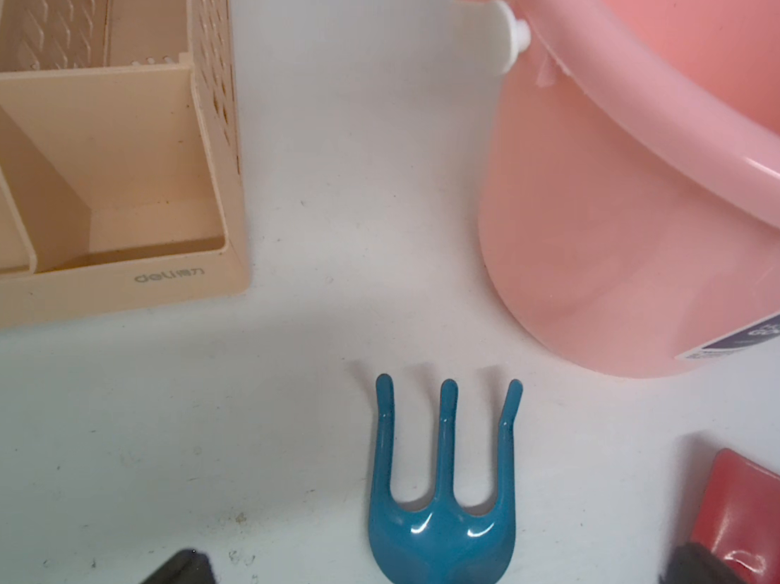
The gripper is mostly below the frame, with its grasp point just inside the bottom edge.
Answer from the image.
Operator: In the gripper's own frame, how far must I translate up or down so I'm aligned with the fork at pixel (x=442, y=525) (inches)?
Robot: down 4.1
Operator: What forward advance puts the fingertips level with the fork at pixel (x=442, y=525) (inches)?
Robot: 3.7
